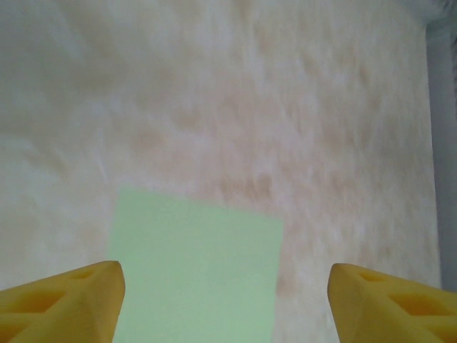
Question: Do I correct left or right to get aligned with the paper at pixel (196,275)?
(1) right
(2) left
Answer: 2

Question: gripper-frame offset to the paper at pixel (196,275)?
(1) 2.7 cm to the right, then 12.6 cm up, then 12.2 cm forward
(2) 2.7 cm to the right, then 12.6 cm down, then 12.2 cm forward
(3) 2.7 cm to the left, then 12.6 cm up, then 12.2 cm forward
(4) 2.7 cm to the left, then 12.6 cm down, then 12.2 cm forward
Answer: 4

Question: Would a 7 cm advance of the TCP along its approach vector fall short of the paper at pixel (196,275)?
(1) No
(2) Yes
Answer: 2

